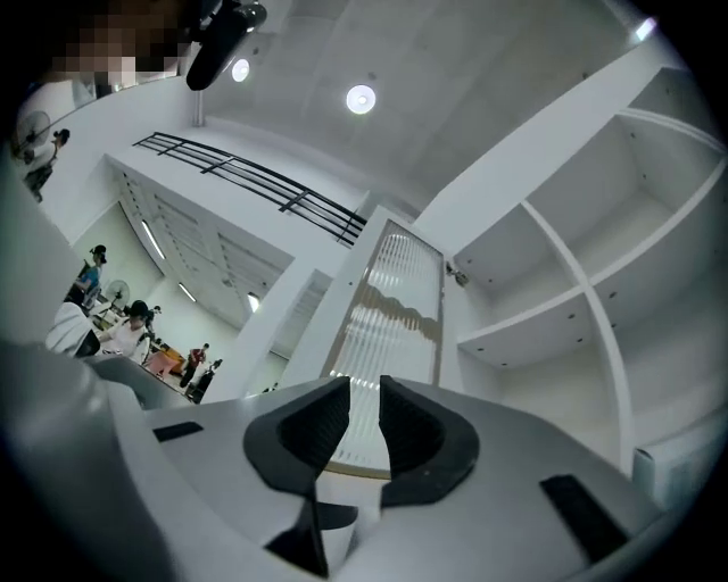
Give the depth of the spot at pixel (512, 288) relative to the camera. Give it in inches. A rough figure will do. Its depth is about 20in.
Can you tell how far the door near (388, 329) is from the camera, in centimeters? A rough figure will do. I'd say 30cm.
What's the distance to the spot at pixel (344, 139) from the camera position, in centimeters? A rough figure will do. The camera is 268cm from the spot at pixel (344, 139).
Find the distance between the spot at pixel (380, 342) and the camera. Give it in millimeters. Estimated at 279mm.
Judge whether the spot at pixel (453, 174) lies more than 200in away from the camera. No.
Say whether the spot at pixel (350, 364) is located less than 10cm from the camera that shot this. No.
